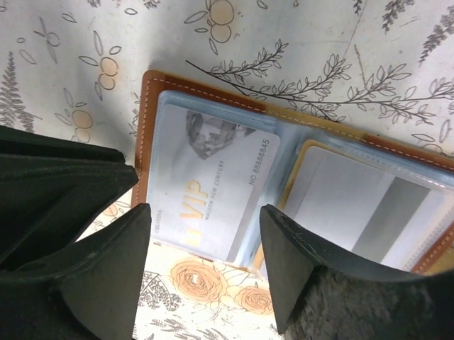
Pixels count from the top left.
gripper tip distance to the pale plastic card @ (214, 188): 13 mm.
